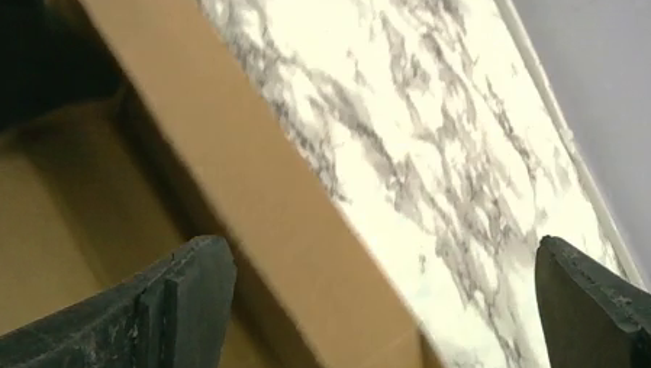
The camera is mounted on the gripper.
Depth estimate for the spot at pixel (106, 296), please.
That's 11.0 centimetres.
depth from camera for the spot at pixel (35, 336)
Approximately 9.3 centimetres.
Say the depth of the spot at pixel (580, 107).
Approximately 60.6 centimetres.
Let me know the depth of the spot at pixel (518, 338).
I'd estimate 46.9 centimetres.
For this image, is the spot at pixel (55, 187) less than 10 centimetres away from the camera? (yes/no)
No.
